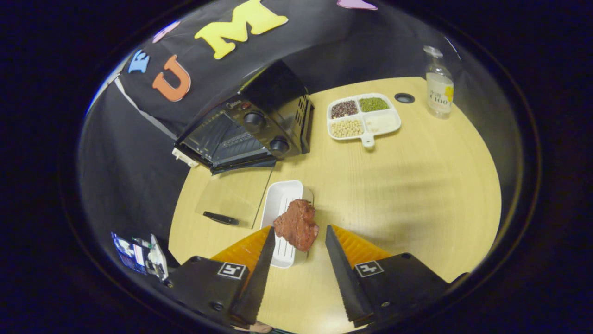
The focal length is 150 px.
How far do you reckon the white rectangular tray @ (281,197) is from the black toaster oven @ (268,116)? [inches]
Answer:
6.3 in
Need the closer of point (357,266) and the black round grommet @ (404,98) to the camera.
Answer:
point (357,266)
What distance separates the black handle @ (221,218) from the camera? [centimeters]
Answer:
27.1 cm
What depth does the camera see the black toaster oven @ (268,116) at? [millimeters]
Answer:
210 mm
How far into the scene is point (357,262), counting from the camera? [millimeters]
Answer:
76 mm
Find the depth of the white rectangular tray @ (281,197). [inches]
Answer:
10.6 in
